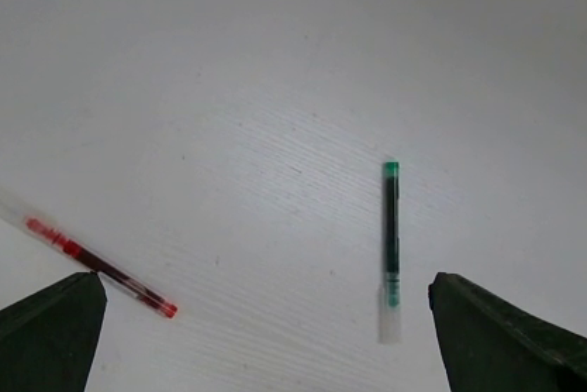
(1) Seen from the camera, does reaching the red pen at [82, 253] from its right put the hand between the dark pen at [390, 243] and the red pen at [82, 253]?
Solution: Yes.
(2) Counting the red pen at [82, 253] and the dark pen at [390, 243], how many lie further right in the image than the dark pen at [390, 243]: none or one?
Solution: None.
